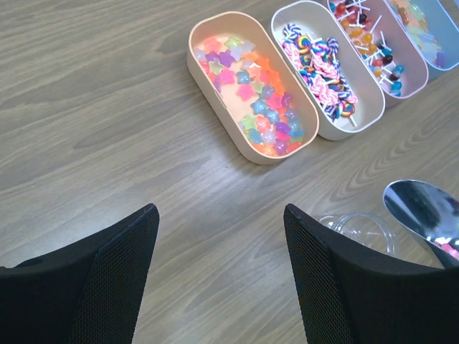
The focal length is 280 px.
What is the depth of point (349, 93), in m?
0.386
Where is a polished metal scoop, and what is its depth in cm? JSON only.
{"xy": [426, 209], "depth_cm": 23.8}
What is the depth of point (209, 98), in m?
0.337
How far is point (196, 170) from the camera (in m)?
0.335
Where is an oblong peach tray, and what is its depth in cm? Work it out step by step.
Location: (238, 24)
Edges: (213, 109), (285, 64)
Size in the image = sqrt((285 - 213)^2 + (109 - 64)^2) = 85 px
True size: about 10.8 cm
Depth = focal length * true size / size in the image = 280 * 10.8 / 85 = 35.6 cm
